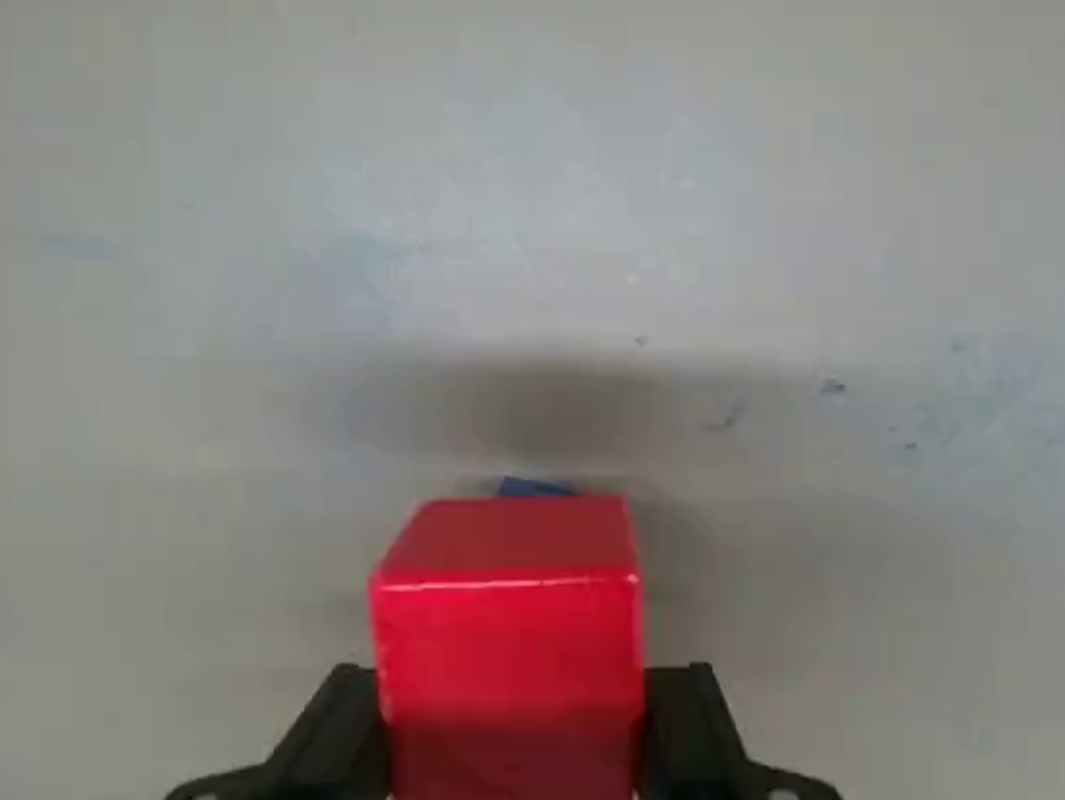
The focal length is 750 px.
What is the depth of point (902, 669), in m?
0.249
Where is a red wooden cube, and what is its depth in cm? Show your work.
Position in the image: (505, 642)
Edges: (374, 652), (644, 652)
Size in pixels = 644 - 374 = 270 px
Physical size ≈ 4.4 cm
Depth = focal length · physical size / size in pixels = 750 · 4.4 / 270 = 12.2 cm
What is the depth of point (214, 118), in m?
0.214
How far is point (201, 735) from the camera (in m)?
0.252
